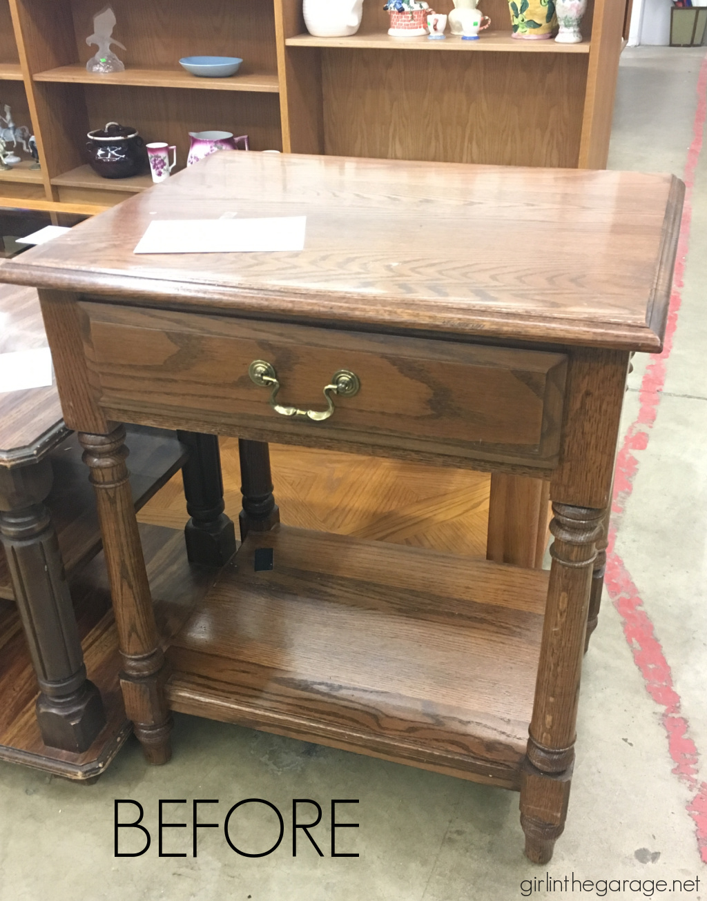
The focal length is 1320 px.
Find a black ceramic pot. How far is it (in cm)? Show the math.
Pixel: (117, 152)
Edges: (88, 136), (148, 165)
Size in pixels = sqrt((148 - 88)^2 + (165 - 136)^2) = 67 px
True size ≈ 15.4 cm
Depth = focal length * true size / size in pixels = 1320 * 15.4 / 67 = 303.4 cm
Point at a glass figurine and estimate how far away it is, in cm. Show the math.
Pixel: (103, 44)
Edges: (103, 9), (105, 74)
Size in pixels = sqrt((105 - 103)^2 + (74 - 9)^2) = 65 px
True size ≈ 14.7 cm
Depth = focal length * true size / size in pixels = 1320 * 14.7 / 65 = 298.5 cm
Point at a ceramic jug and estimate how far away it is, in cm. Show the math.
Pixel: (212, 144)
Edges: (189, 149), (247, 137)
Size in pixels = sqrt((247 - 189)^2 + (149 - 137)^2) = 59 px
True size ≈ 13.0 cm
Depth = focal length * true size / size in pixels = 1320 * 13.0 / 59 = 290.8 cm
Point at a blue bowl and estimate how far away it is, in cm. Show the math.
Pixel: (211, 65)
Edges: (179, 64), (240, 67)
Size in pixels = sqrt((240 - 179)^2 + (67 - 64)^2) = 61 px
True size ≈ 13.1 cm
Depth = focal length * true size / size in pixels = 1320 * 13.1 / 61 = 283.5 cm
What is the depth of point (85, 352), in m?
1.818
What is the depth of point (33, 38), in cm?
296.3
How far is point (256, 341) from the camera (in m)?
1.750
